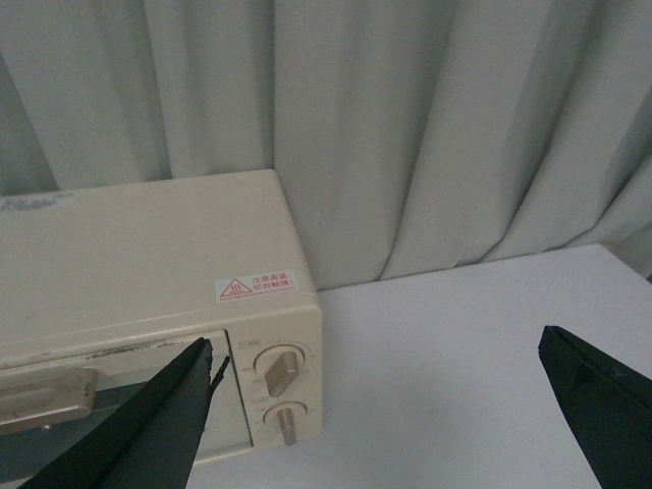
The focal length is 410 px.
<question>In terms of depth, which comes first from the camera: point (359, 133) or point (617, 413)?</question>
<answer>Point (617, 413).</answer>
<question>Estimate the true distance between point (160, 125) and point (335, 254). Roughly is fine. Spell it out.</question>
<answer>Ten inches.</answer>
<question>how far is point (359, 133) from point (493, 167) in real life
Roughly is fine. Spell it out.</question>
<answer>Six inches.</answer>
<question>the depth at point (620, 141)? Roughly is fine. Spell it out.</question>
<answer>Nineteen inches.</answer>
<question>delta depth point (363, 268) vs point (493, 167)? Roughly is fine. Spell it out.</question>
<answer>Four inches.</answer>
